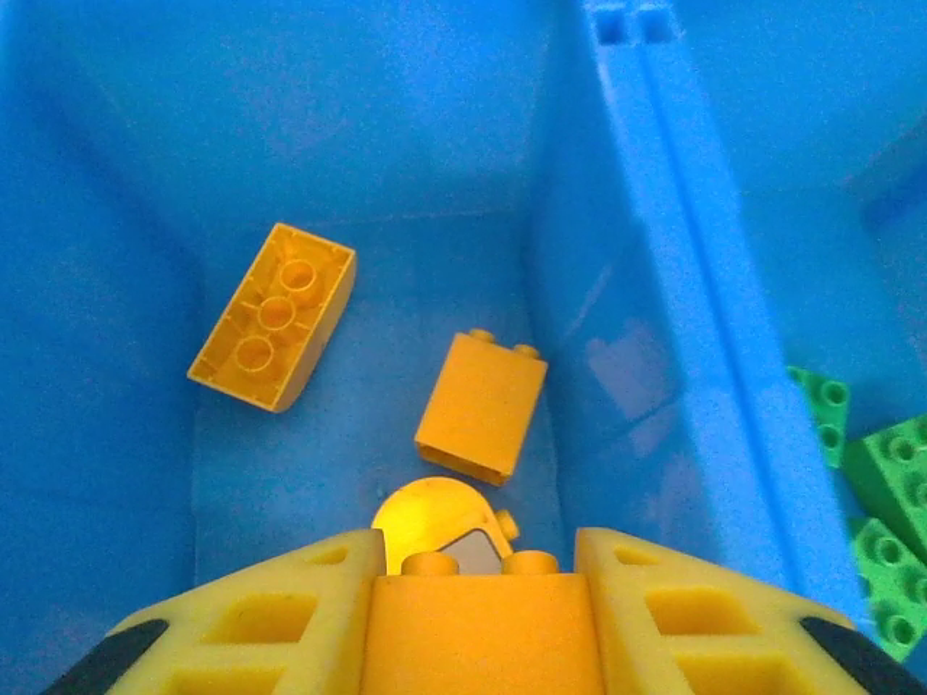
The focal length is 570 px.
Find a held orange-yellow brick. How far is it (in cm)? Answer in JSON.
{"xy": [475, 639], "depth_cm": 6.9}
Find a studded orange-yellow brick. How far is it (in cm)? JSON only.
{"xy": [273, 316], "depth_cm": 19.9}
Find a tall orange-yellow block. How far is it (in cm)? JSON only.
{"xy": [483, 406], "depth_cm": 18.0}
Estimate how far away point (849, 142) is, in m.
0.226
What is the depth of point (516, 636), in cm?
6.9
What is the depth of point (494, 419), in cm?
17.9
